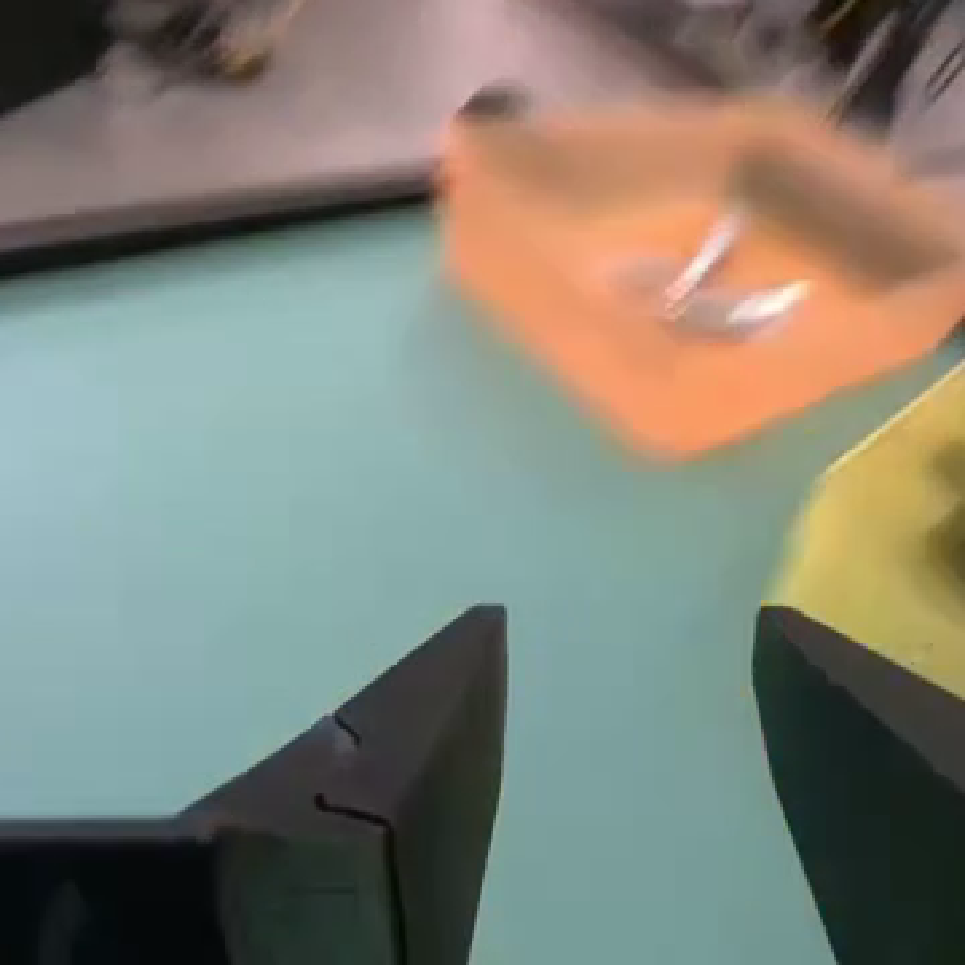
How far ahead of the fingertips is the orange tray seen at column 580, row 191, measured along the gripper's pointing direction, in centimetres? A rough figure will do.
40 centimetres
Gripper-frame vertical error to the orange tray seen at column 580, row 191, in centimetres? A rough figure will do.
5 centimetres up
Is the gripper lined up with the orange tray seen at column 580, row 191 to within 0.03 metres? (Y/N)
N
